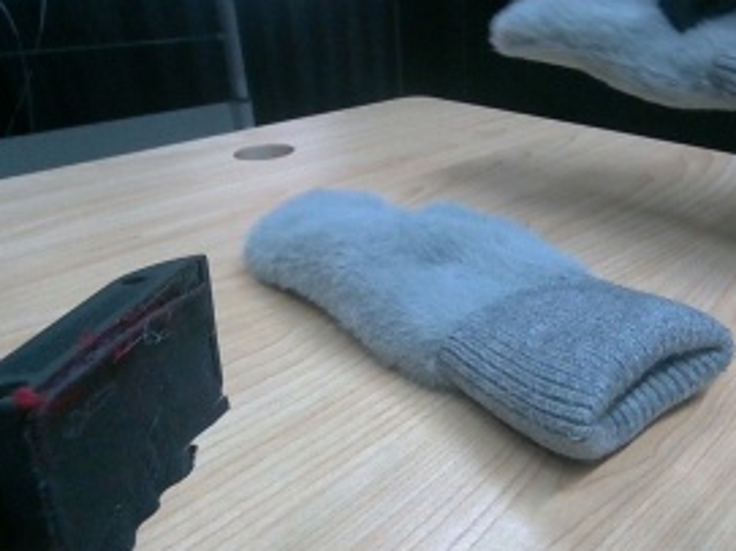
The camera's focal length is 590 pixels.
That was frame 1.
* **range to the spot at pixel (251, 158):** 494 millimeters
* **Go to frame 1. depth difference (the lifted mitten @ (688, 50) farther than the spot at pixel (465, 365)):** 75 millimeters
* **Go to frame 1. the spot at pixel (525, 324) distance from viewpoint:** 184 millimeters
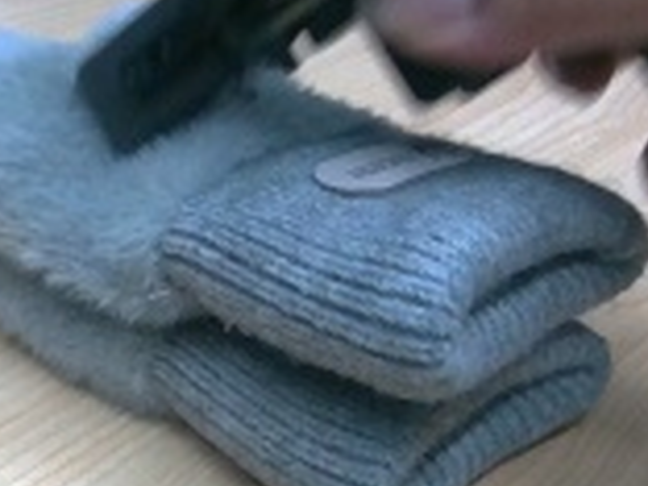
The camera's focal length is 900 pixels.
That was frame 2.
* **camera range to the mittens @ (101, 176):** 193 millimeters
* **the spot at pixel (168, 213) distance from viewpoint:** 182 millimeters
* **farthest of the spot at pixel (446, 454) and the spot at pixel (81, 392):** the spot at pixel (81, 392)
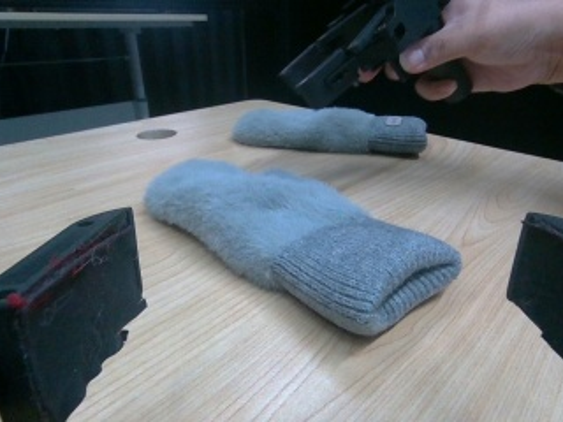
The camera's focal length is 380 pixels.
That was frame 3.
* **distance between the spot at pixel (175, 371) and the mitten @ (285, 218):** 104 millimeters
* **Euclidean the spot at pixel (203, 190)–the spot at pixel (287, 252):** 85 millimeters
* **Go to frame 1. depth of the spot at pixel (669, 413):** 184 millimeters
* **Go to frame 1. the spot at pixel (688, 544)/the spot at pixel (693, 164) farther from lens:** the spot at pixel (693, 164)
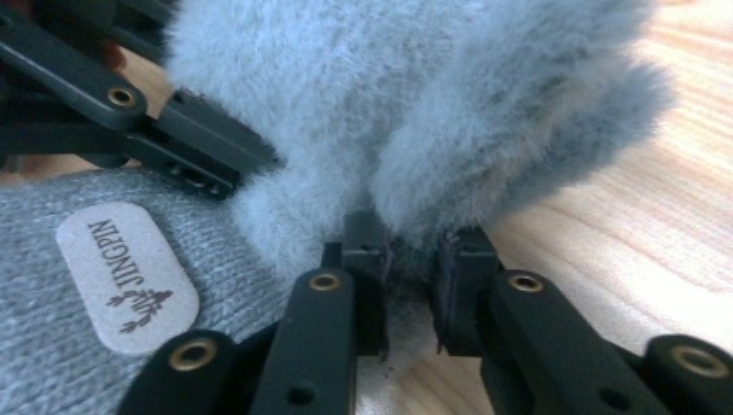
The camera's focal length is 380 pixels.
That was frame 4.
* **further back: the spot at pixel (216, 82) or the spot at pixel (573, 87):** the spot at pixel (216, 82)
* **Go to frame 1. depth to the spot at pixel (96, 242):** 356 millimeters
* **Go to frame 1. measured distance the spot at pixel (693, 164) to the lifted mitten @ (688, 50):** 180 millimeters
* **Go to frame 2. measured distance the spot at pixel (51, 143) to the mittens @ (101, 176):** 18 millimeters
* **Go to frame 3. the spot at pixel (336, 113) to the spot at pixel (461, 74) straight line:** 167 millimeters
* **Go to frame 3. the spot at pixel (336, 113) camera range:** 432 millimeters
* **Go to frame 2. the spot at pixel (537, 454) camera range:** 205 millimeters
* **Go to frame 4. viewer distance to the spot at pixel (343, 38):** 94 millimeters
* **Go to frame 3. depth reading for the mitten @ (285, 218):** 228 millimeters
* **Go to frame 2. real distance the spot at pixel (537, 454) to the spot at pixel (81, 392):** 102 millimeters
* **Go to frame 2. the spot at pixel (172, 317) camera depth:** 188 millimeters
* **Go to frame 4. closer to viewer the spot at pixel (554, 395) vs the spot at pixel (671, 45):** the spot at pixel (554, 395)
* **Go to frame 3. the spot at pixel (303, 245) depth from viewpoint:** 197 millimeters
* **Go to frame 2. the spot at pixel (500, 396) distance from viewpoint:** 190 millimeters
